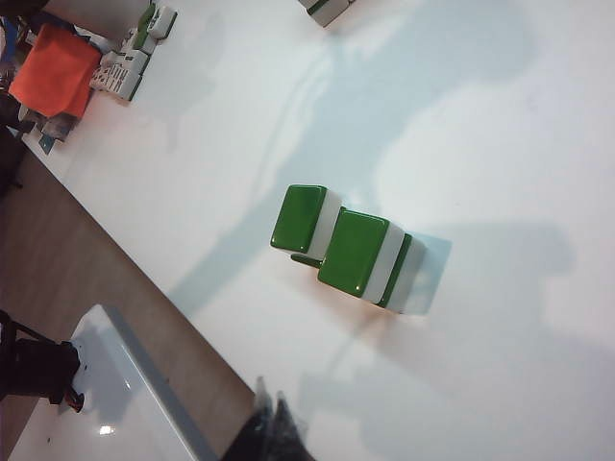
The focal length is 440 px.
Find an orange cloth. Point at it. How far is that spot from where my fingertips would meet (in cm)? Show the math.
Where the fingertips would meet: pixel (272, 399), depth ≈ 9.6 cm
Orange cloth: pixel (50, 85), depth ≈ 81.6 cm
Forward = object depth - fingertip depth = 81.6 - 9.6 = 72.0 cm
Right of the fingertips ≈ -47.9 cm
Down from the fingertips ≈ -30.4 cm
Distance = √(forward² + right² + down²) = √(72.0² + (-47.9)² + (-30.4)²) = 91.7 cm
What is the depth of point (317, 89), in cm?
37.4
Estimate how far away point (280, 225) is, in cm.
28.0
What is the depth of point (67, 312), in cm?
237.2
